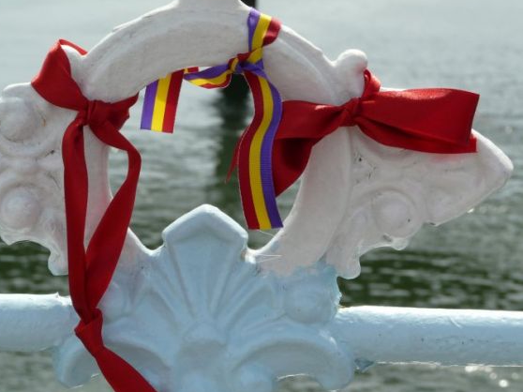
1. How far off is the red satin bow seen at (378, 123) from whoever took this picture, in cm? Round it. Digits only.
140
